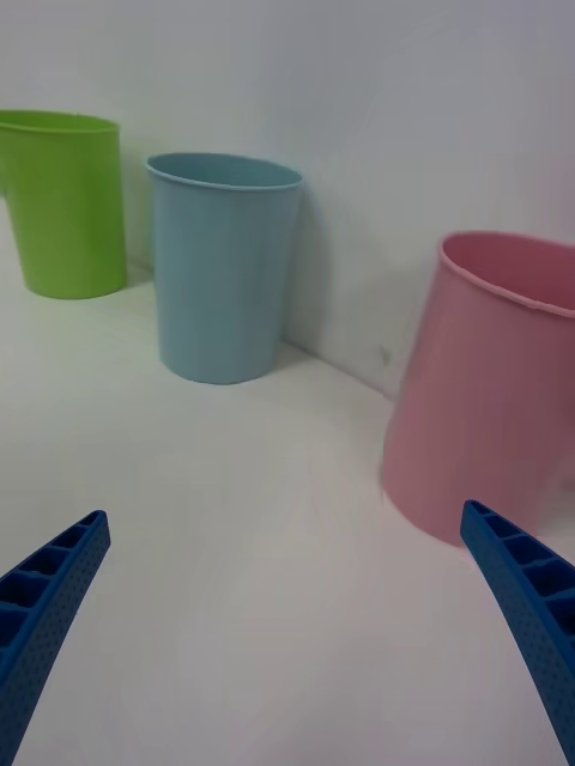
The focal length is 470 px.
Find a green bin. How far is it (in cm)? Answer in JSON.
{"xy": [62, 189], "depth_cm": 58.9}
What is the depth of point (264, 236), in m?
0.456
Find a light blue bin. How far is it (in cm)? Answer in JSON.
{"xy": [222, 245], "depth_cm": 45.1}
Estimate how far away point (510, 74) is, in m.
0.372
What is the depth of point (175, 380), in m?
0.544
